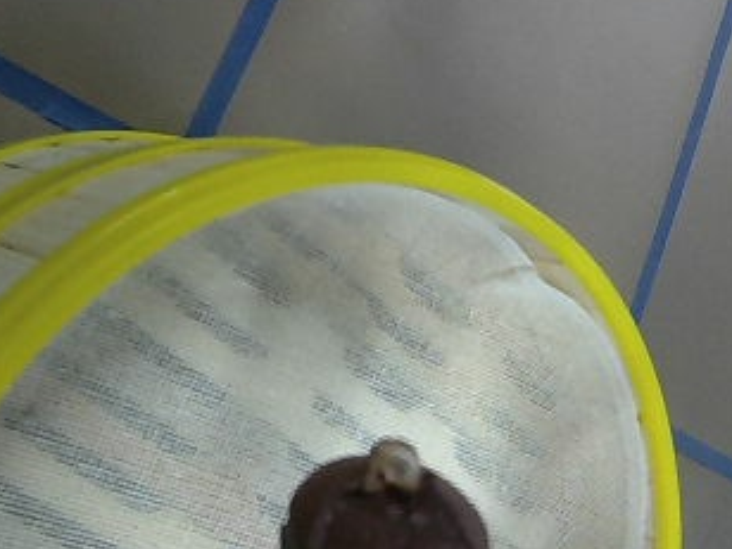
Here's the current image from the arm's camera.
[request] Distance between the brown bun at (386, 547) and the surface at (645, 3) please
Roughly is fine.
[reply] 16 in
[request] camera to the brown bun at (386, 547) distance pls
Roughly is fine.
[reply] 5 in
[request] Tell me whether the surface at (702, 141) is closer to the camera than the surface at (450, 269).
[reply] Nope
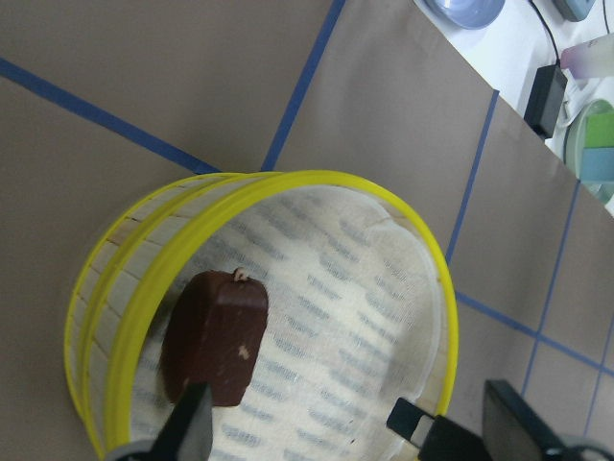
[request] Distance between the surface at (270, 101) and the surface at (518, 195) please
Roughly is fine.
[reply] 14 in
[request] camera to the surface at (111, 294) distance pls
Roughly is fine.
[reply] 8 in
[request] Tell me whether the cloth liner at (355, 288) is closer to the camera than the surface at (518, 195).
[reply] Yep
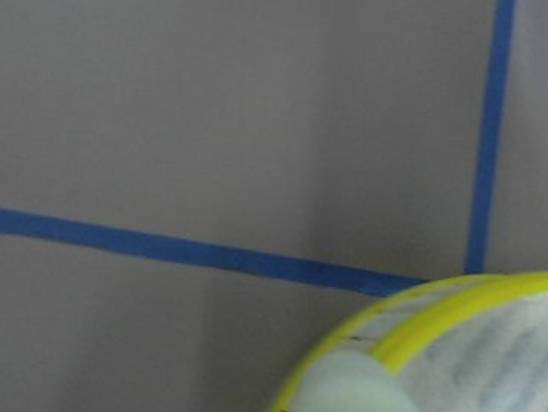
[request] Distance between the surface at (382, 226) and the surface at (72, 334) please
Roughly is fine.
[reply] 5 in
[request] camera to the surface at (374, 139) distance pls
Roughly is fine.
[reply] 12 in
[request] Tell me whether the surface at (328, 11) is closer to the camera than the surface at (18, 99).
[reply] Nope
